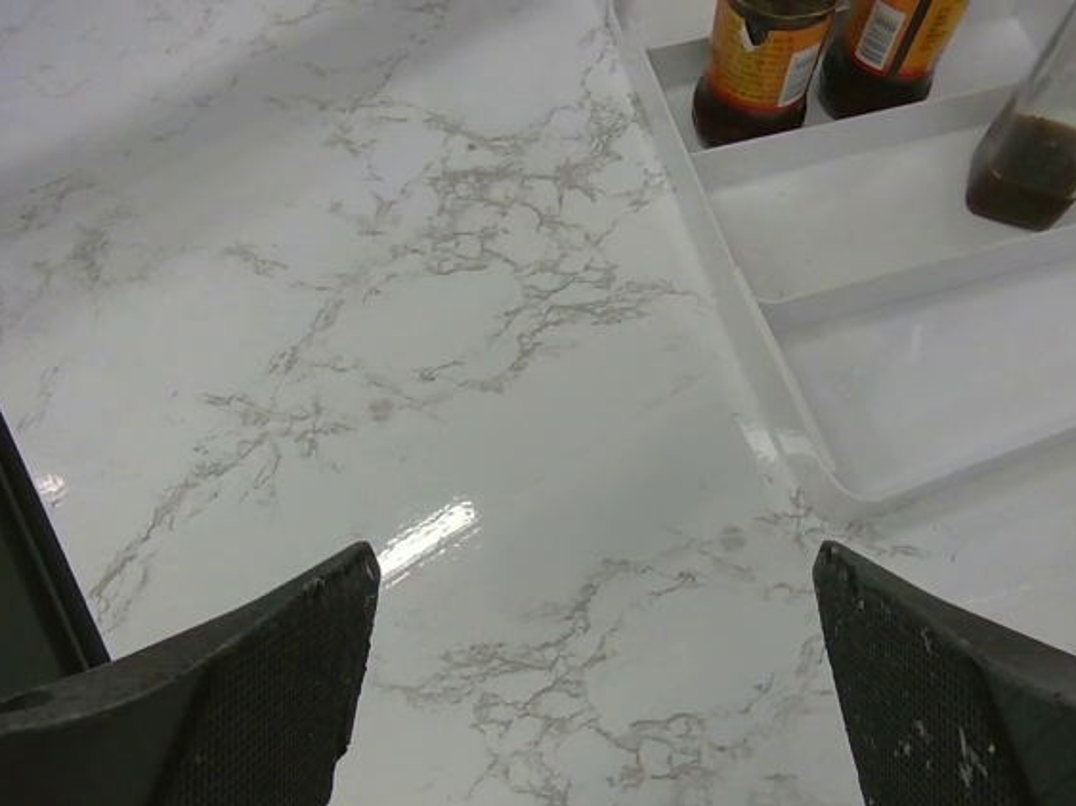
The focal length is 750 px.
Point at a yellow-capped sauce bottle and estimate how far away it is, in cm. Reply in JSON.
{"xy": [752, 90], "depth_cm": 39.1}
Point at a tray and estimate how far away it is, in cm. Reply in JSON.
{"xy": [918, 339], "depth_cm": 40.9}
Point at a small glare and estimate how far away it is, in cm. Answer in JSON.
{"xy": [446, 526], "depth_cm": 37.4}
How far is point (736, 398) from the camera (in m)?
0.40
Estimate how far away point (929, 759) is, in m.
0.10
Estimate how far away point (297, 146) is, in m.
0.45
